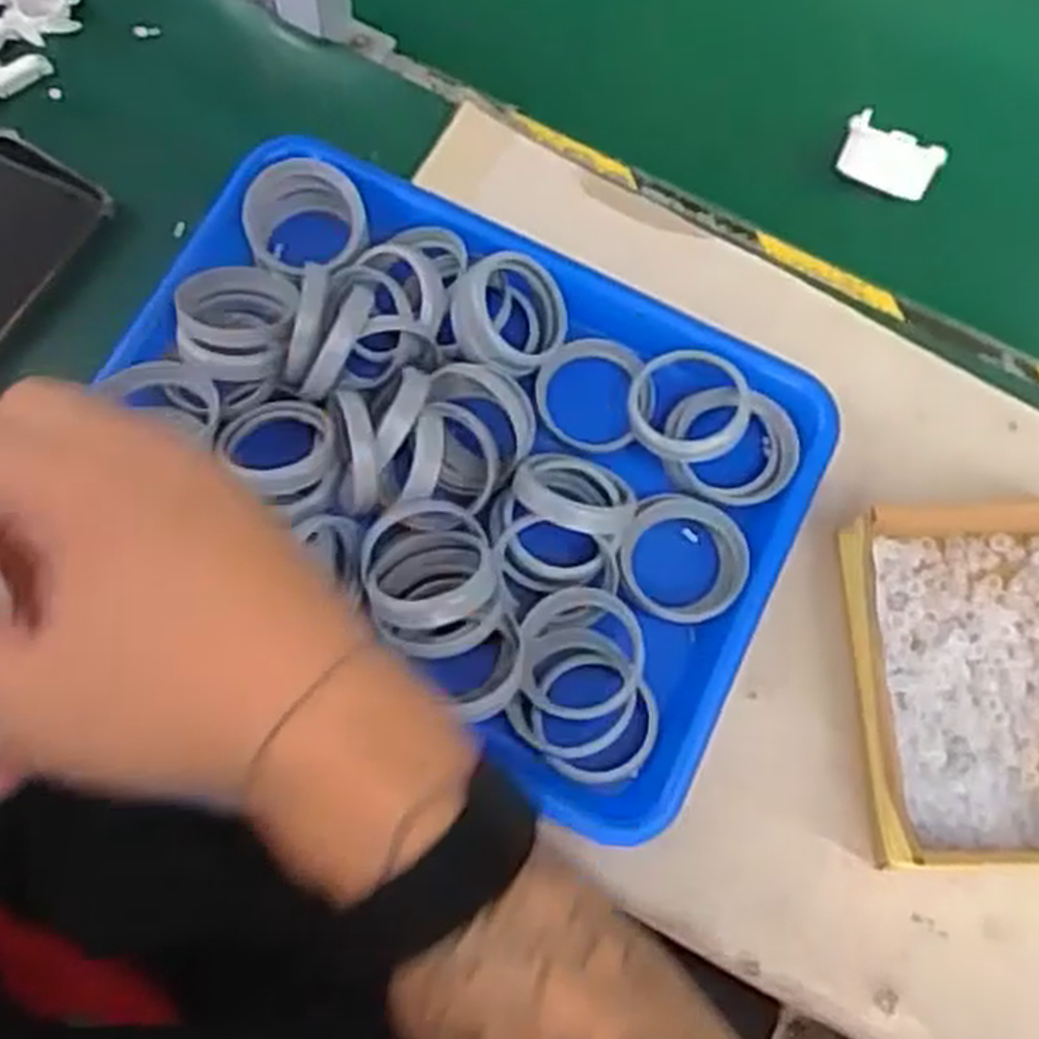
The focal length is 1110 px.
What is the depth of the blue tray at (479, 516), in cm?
52.2
